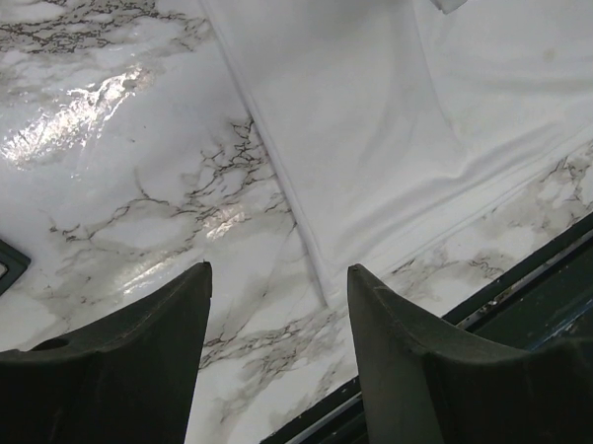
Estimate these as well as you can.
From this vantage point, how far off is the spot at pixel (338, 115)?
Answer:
approximately 0.249 m
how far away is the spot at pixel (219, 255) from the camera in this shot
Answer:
approximately 0.251 m
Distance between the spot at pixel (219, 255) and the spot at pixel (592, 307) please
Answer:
approximately 0.379 m
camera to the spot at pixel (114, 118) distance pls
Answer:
approximately 0.210 m
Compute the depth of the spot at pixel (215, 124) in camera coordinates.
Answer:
approximately 0.228 m
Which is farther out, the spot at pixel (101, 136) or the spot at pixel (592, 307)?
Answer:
the spot at pixel (592, 307)
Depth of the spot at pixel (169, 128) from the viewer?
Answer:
approximately 0.220 m
